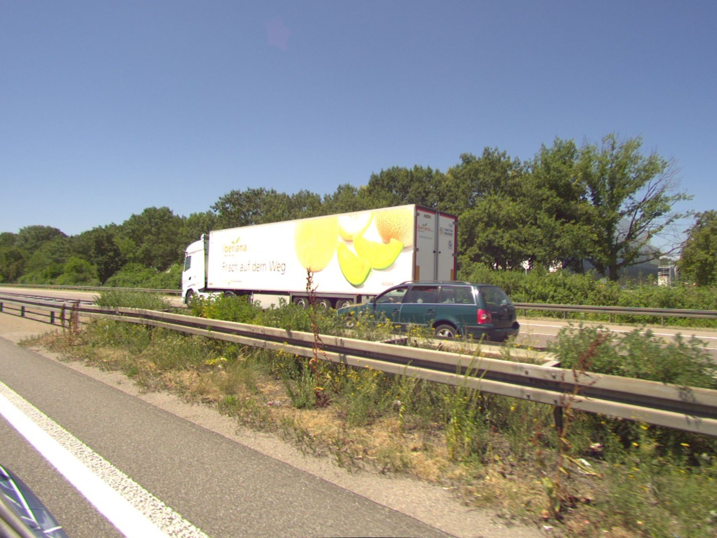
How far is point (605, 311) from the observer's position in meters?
7.05

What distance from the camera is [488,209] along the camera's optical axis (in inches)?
548

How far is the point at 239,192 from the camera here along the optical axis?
68.3 m

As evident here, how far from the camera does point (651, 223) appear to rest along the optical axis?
120ft

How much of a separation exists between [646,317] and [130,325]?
9279 millimetres

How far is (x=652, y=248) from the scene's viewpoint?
111 ft

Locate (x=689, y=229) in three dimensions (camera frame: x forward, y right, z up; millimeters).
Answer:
(51229, 38769, 4505)

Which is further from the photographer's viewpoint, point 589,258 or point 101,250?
point 101,250

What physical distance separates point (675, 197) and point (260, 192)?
54428 millimetres

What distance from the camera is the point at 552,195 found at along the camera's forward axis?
36456 mm

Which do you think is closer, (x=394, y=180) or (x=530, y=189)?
(x=530, y=189)

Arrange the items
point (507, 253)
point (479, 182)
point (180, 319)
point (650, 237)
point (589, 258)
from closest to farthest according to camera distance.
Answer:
point (180, 319)
point (507, 253)
point (650, 237)
point (589, 258)
point (479, 182)

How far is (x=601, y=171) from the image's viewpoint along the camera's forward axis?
33.3 metres

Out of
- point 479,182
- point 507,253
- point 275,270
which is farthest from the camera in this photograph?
point 479,182

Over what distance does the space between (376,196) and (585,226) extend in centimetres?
2123

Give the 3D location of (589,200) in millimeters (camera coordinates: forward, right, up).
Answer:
(38473, 20187, 5823)

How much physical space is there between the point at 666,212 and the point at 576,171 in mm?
6960

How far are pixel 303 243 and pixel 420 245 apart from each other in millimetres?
5845

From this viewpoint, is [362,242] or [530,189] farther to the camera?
[530,189]

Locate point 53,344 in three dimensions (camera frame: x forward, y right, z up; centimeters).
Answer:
(973, -649, -157)

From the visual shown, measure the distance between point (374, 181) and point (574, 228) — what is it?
2317 cm

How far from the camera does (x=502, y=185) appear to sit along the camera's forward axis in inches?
1527

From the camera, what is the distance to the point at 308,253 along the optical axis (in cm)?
1803
